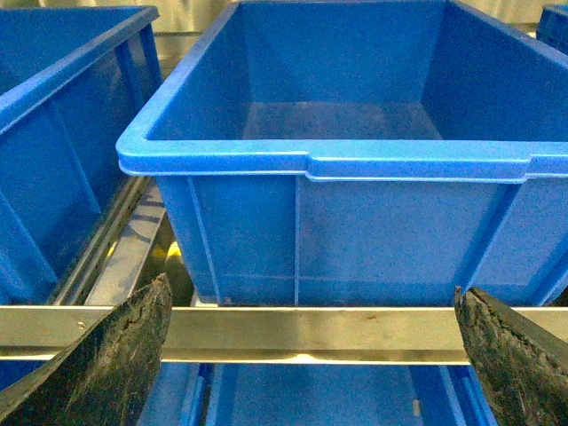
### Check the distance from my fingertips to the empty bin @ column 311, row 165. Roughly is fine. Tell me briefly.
From the fingertips, the distance to the empty bin @ column 311, row 165 comes to 10 cm.

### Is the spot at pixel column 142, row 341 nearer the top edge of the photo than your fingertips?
No.

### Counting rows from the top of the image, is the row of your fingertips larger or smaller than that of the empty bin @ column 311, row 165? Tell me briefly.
The row number is larger for the fingertips.

